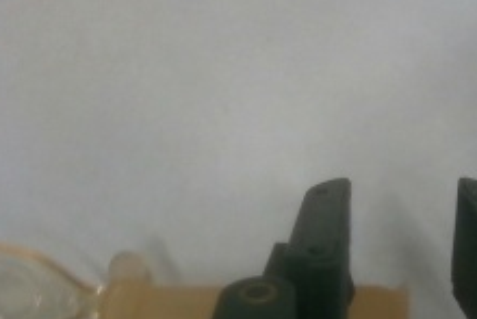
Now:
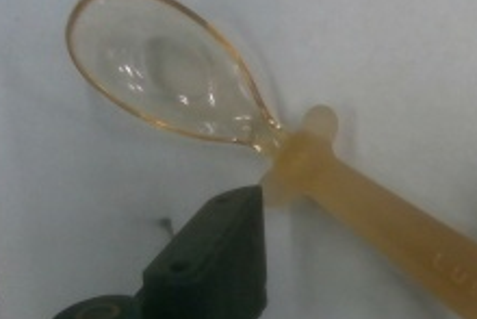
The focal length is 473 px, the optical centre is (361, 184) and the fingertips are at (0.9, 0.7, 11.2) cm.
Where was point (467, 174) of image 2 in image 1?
[280, 233]
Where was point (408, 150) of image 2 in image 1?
[220, 244]
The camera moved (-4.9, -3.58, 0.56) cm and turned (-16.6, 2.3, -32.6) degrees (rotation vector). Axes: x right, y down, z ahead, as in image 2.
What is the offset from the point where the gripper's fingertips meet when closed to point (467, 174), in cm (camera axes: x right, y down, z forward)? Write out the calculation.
In image 1: (280, 233)
Lens distortion: small
Corrected for the turn = (280, 233) rotated by (16.6, -2.3, 32.6) degrees = (284, 43)
Shift in x = 284 - 467 = -183 px
Pixels from centre = 284 - 361 = -77 px
Depth = (focal length · move right - pixels from centre · move ahead) / shift = (473 · (-4.9) - (-77) · 0.56) / (-183) = (-2317.7 - (-43.12)) / (-183) = -2274.58 / (-183) = 12.4 cm
Right of the camera = (x - centre x) · depth / focal length = (467 - 361) · 12.4 / 473 = 2.8 cm
Down from the camera = (y - centre y) · depth / focal length = (174 - 184) · 12.4 / 473 = -0.3 cm
From the fingertips = (right, down, depth) - fingertips = (2.8, -0.3, 12.4) - (0.9, 0.7, 11.2) = (1.9, -1.0, 1.2) cm
Would closing now pinch that exact spot? maybe
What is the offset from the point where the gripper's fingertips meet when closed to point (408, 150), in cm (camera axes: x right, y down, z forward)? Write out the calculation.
In image 1: (220, 244)
Lens distortion: small
Corrected for the turn = (220, 244) rotated by (16.6, -2.3, 32.6) degrees = (224, 18)
Shift in x = 224 - 408 = -184 px
Pixels from centre = 224 - 361 = -137 px
Depth = (focal length · move right - pixels from centre · move ahead) / shift = (473 · (-4.9) - (-137) · 0.56) / (-184) = (-2317.7 - (-76.72)) / (-184) = -2240.98 / (-184) = 12.2 cm
Right of the camera = (x - centre x) · depth / focal length = (408 - 361) · 12.2 / 473 = 1.2 cm
Down from the camera = (y - centre y) · depth / focal length = (150 - 184) · 12.2 / 473 = -0.9 cm
From the fingertips = (right, down, depth) - fingertips = (1.2, -0.9, 12.2) - (0.9, 0.7, 11.2) = (0.3, -1.6, 1.0) cm
Would closing now pinch that exact spot? maybe
